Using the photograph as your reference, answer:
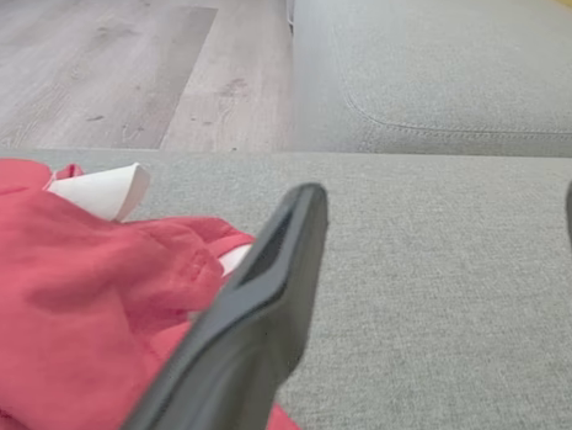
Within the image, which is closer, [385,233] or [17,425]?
[17,425]

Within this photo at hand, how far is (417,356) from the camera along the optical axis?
9.78 inches

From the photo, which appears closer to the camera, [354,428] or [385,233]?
[354,428]

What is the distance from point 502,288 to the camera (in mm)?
282

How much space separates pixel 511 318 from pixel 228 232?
140 millimetres

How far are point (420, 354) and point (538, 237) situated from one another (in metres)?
0.122

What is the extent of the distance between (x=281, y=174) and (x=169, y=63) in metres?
1.431

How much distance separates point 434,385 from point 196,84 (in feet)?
4.736

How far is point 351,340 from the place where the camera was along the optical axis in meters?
0.258

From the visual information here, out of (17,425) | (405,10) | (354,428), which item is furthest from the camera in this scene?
(405,10)

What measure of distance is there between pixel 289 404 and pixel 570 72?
0.600m

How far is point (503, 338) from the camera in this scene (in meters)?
0.253

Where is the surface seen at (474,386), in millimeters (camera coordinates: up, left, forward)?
(-68, -73, 233)

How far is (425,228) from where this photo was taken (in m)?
0.333

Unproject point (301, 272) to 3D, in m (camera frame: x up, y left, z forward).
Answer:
(-0.008, -0.003, 0.088)

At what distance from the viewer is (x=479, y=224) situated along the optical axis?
337 millimetres

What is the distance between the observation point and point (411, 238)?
324mm

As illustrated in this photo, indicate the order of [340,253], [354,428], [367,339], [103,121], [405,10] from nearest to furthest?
[354,428]
[367,339]
[340,253]
[405,10]
[103,121]

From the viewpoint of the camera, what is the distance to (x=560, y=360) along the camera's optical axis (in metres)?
0.240

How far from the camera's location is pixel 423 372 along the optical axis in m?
0.242

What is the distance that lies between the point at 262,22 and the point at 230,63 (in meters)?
0.489

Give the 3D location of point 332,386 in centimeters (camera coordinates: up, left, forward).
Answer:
(-6.5, -1.9, 23.9)
